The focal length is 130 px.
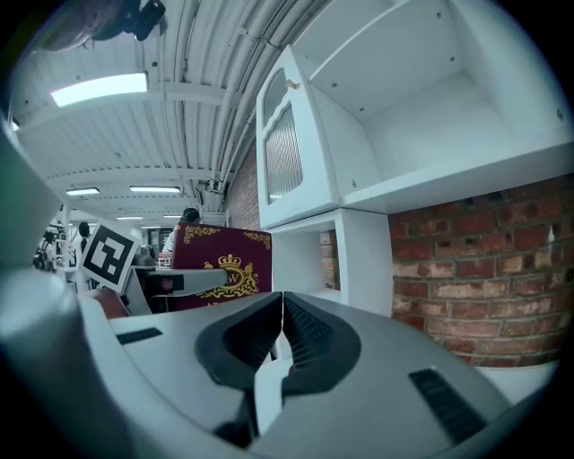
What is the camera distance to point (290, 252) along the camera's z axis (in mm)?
451

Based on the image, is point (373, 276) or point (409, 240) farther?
point (409, 240)

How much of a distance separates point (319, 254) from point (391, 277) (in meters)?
0.277

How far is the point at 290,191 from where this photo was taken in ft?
0.975

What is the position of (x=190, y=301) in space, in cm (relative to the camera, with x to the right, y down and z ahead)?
(-13.2, 10.2, 15.2)

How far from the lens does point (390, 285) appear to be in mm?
287

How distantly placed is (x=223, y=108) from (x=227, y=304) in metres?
1.647

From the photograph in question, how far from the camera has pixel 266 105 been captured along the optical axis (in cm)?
41.9

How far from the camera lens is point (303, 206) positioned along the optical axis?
0.247 m

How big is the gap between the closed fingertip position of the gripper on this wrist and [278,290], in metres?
0.339

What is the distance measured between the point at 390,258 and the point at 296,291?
0.314 meters

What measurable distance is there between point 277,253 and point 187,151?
283.1 cm

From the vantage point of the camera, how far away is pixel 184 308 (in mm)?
144

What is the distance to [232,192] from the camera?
2.577 m

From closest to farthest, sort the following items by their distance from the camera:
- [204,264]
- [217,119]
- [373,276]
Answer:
1. [204,264]
2. [373,276]
3. [217,119]

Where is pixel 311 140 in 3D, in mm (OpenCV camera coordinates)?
(46, -158, 217)

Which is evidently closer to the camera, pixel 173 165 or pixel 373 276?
pixel 373 276

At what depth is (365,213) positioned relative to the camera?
0.791 feet

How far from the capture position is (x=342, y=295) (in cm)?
19.5

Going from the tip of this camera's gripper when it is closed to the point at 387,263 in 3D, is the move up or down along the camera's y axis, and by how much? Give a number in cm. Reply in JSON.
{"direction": "down", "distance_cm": 3.4}

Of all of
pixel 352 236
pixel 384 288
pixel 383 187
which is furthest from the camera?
pixel 384 288

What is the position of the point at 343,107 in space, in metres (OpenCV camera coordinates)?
(0.165, -0.345, 0.294)

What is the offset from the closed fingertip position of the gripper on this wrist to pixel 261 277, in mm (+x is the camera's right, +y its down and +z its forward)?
(-35, 32, 115)

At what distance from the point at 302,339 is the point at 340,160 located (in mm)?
254

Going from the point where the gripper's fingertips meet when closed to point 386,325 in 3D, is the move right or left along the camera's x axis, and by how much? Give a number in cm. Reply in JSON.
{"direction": "right", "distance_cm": 5.9}

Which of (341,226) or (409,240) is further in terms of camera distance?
(409,240)

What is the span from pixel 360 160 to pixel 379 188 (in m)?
0.166
